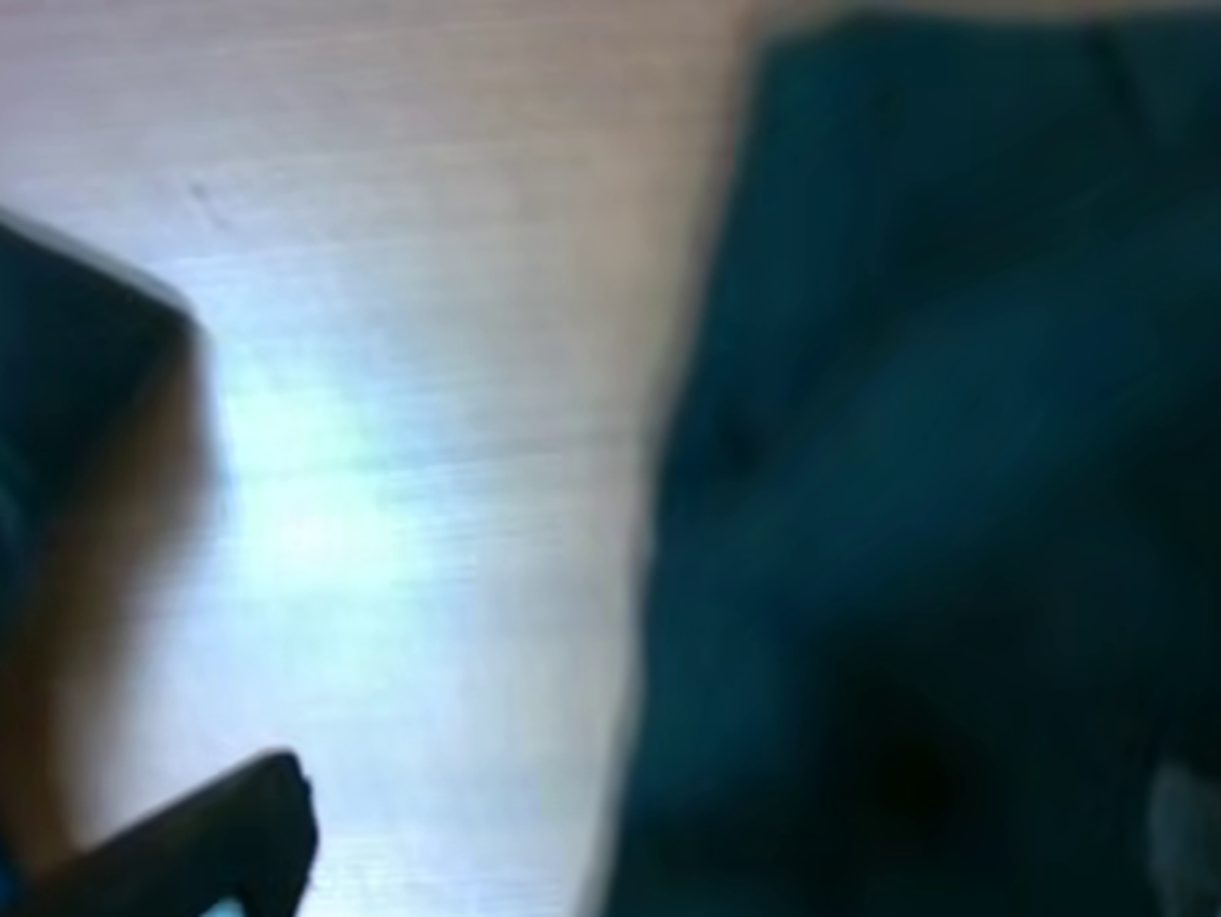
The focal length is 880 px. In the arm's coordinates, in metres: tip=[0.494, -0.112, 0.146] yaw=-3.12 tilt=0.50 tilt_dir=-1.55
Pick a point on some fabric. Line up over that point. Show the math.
Fabric: pixel (25, 345)
Spot straight below the gripper: (733, 627)
Gap right in the picture ≈ -0.184 m
Gap up in the picture ≈ 0.075 m
Picture right, in the arm's axes = (cos(yaw), sin(yaw)) = (cos(-3.12), sin(-3.12)) = (-1.000, -0.022)
Picture up, in the arm's axes = (-sin(yaw), cos(yaw)) = (0.022, -1.000)
Move = gap right * picture right + gap up * picture up = -0.184 * (-1.000, -0.022) + 0.075 * (0.022, -1.000) = (0.186, -0.071) m
New position = tip + move = (0.494, -0.112) + (0.186, -0.071) = (0.680, -0.183) m
Distance to move = sqrt(0.186^2 + (-0.071)^2) = 0.199 m
Lined up before moving (within 0.02 m)? 0.199 >= 0.02, so no
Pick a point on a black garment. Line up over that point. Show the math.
Black garment: pixel (1125, 501)
Spot straight below the gripper: (733, 627)
Gap right in the picture ≈ 0.111 m
Gap up in the picture ≈ 0.037 m
Picture right, in the arm's axes = (cos(yaw), sin(yaw)) = (cos(-3.12), sin(-3.12)) = (-1.000, -0.022)
Picture up, in the arm's axes = (-sin(yaw), cos(yaw)) = (0.022, -1.000)
Move = gap right * picture right + gap up * picture up = 0.111 * (-1.000, -0.022) + 0.037 * (0.022, -1.000) = (-0.110, -0.039) m
New position = tip + move = (0.494, -0.112) + (-0.110, -0.039) = (0.384, -0.151) m
Distance to move = sqrt((-0.110)^2 + (-0.039)^2) = 0.117 m
Lined up before moving (within 0.02 m)? 0.117 >= 0.02, so no
